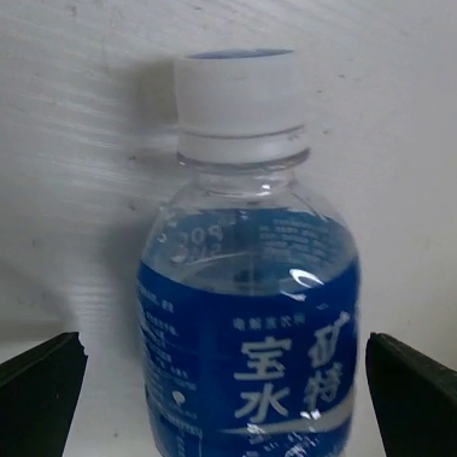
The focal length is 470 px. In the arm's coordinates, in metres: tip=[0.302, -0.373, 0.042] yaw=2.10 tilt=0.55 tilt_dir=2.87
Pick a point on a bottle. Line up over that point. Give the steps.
Bottle: at (250, 271)
Spot straight below the gripper: (222, 341)
Offset right in the image ≈ -0.004 m
Offset up in the image ≈ 0.039 m
Image right, in the arm's axes = (cos(yaw), sin(yaw)) = (cos(2.10), sin(2.10)) = (-0.505, 0.863)
Image up, in the arm's axes = (-sin(yaw), cos(yaw)) = (-0.863, -0.505)
Move = offset right * image right + offset up * image up = -0.004 * (-0.505, 0.863) + 0.039 * (-0.863, -0.505) = (-0.032, -0.023) m
Target = tip + move = (0.302, -0.373) + (-0.032, -0.023) = (0.270, -0.396) m
Distance to move = sqrt((-0.032)^2 + (-0.023)^2) = 0.039 m
Lined up before the move (within 0.02 m)? 0.039 >= 0.02, so no
